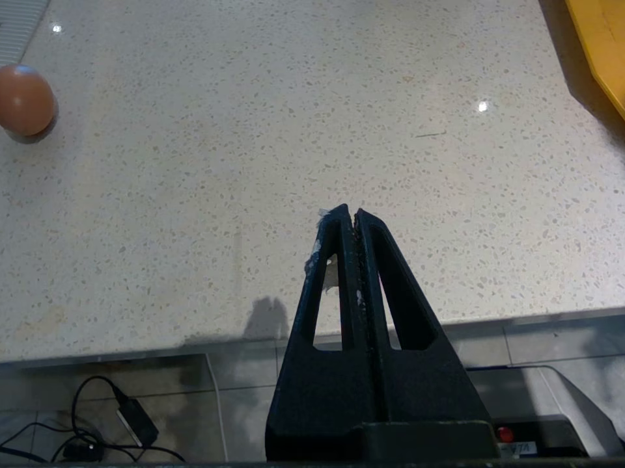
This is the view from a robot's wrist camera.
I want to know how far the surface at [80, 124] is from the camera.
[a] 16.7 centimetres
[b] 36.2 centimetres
[b] 36.2 centimetres

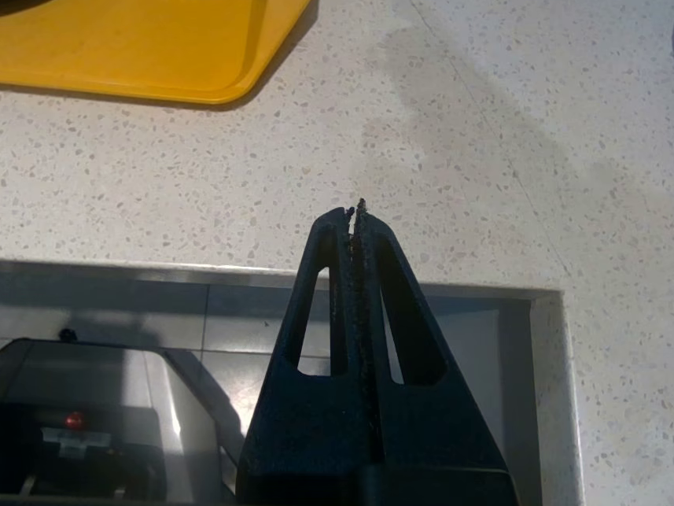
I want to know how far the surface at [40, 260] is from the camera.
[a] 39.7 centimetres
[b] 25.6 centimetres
[b] 25.6 centimetres

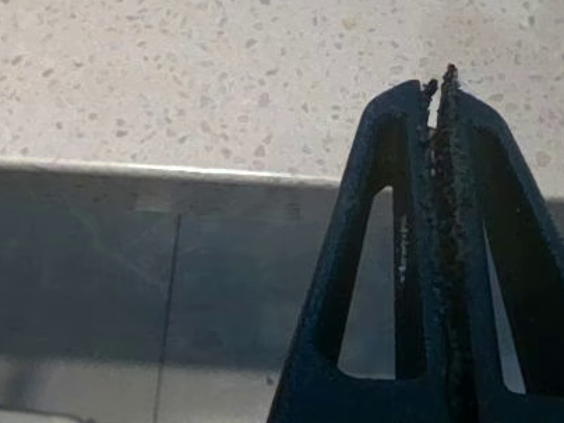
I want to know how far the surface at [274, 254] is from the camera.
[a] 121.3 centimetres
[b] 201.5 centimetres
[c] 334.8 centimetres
[a] 121.3 centimetres

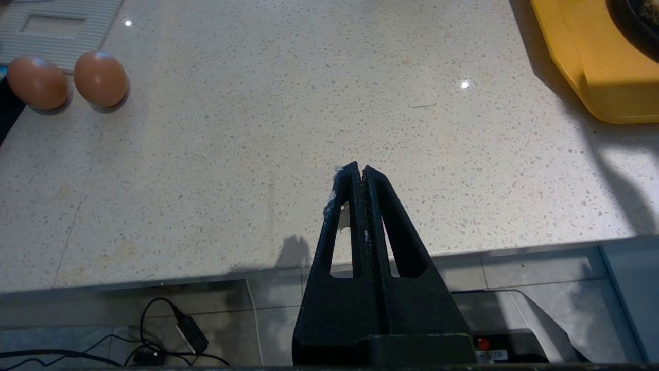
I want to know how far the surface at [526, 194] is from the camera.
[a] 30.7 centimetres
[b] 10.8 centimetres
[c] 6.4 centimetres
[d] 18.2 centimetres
[a] 30.7 centimetres

